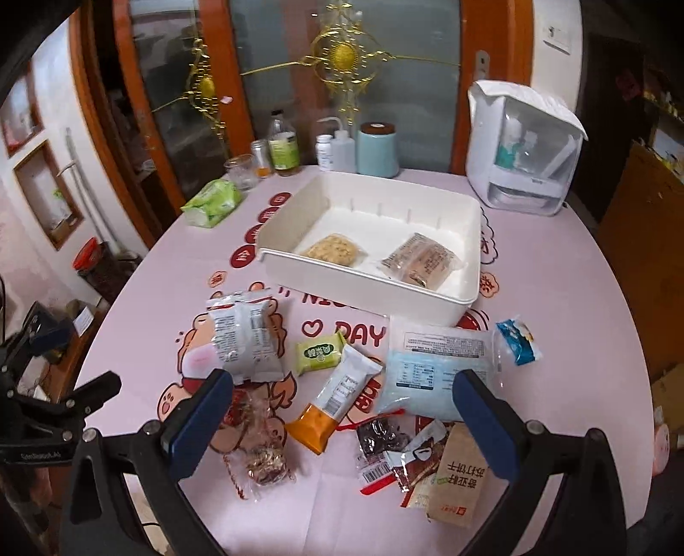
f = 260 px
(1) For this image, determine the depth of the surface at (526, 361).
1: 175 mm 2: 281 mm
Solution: 2
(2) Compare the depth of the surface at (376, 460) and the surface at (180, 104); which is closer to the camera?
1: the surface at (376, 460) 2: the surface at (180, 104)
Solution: 1
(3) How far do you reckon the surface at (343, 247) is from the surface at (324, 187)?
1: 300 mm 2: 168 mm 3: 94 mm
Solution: 2
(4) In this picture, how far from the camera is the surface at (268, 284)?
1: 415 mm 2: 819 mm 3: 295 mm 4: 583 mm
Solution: 1
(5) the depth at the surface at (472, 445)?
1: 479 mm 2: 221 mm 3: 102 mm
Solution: 2
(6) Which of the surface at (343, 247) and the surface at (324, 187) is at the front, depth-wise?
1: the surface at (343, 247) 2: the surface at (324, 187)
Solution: 1
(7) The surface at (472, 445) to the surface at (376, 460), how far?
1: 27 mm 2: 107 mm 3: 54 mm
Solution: 2
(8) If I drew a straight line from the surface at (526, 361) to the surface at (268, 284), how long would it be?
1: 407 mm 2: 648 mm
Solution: 1
